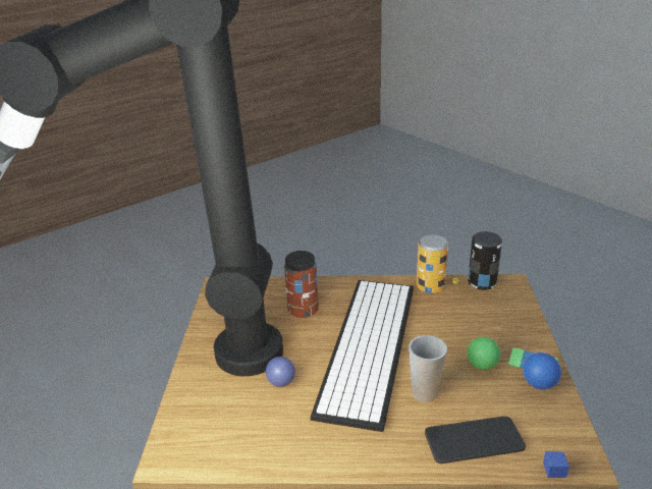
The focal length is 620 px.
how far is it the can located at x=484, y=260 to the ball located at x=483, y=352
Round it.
0.3 metres.
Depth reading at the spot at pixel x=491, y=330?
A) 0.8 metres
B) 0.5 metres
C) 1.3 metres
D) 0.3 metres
C) 1.3 metres
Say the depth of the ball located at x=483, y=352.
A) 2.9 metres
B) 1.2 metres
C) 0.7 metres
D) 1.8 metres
B) 1.2 metres
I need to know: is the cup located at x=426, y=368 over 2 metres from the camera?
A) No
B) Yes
A) No
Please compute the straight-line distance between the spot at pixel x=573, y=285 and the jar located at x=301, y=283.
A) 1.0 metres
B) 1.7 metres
B) 1.7 metres
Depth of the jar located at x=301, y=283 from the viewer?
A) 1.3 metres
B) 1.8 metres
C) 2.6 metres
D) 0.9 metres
A) 1.3 metres
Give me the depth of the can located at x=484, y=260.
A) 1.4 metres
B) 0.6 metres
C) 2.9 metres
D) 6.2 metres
A) 1.4 metres
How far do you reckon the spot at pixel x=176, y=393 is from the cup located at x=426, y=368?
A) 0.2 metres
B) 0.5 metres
B) 0.5 metres
